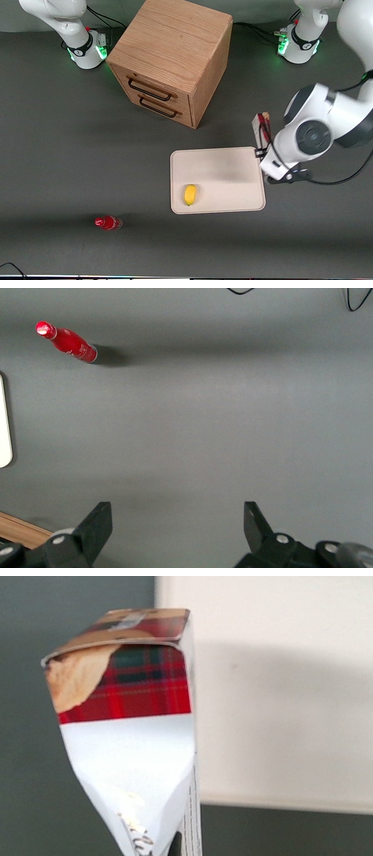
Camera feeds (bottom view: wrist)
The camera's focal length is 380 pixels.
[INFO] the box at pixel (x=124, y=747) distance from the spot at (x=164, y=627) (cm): 4.4
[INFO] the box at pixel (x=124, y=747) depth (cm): 12.4
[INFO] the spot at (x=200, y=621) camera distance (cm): 33.0
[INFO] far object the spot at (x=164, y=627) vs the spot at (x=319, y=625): spot at (x=319, y=625)
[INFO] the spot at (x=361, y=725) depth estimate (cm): 35.3
